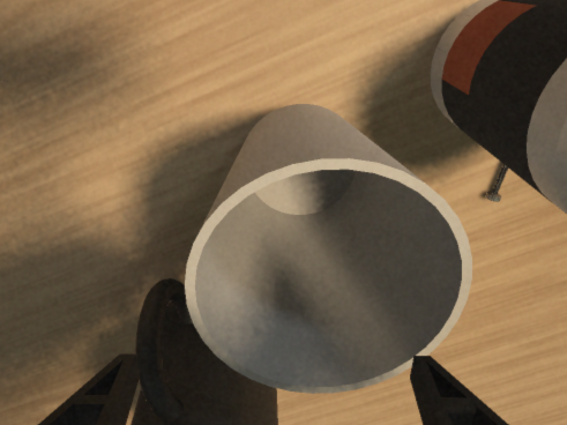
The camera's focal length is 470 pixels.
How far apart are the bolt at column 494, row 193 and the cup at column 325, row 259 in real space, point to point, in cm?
9.7 cm
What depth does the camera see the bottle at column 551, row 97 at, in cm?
12.8 cm
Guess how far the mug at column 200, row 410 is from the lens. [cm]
18.9 cm
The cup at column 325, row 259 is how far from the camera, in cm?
21.0 cm
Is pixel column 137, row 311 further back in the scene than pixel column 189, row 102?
yes
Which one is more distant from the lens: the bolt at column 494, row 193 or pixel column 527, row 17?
the bolt at column 494, row 193
